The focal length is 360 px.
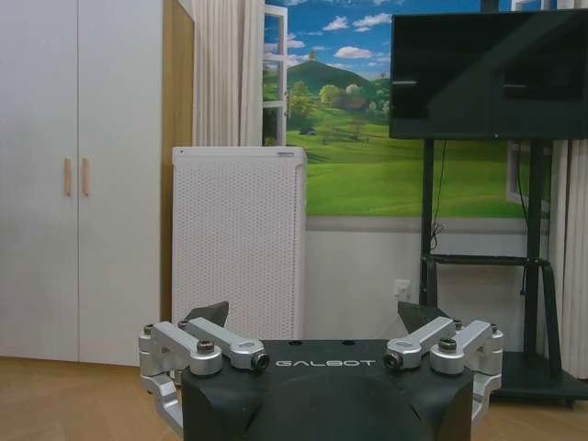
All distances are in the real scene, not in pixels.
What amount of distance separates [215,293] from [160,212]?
434 mm

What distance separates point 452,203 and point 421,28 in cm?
87.0

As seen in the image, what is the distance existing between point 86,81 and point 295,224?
114.3 centimetres

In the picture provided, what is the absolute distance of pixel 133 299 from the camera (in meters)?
1.63

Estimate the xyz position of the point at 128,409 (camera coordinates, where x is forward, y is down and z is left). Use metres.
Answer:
(1.432, 0.726, 0.662)

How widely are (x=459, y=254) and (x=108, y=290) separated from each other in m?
1.75

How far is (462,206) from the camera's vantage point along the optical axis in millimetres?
1903

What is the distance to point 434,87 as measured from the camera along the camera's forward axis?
1.65 m

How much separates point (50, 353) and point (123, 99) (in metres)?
1.23

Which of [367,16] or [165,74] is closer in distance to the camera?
[165,74]

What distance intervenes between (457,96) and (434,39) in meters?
0.28

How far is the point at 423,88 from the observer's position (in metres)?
1.65

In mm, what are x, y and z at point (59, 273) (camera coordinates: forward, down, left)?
(1669, 215, 1092)

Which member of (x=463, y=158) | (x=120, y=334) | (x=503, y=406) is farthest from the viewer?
(x=463, y=158)

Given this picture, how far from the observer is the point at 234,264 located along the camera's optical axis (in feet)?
5.00

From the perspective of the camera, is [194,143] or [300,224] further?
[194,143]

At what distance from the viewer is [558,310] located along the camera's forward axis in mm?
1729

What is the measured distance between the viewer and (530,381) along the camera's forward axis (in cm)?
154.6

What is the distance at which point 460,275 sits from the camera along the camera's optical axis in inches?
75.64

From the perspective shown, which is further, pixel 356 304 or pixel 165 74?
pixel 356 304

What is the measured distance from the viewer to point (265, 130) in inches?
79.75

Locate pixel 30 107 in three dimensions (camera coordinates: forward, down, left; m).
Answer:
(1.652, -0.553, 1.214)

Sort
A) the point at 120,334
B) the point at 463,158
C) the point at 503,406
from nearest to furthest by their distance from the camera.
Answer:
the point at 503,406 → the point at 120,334 → the point at 463,158
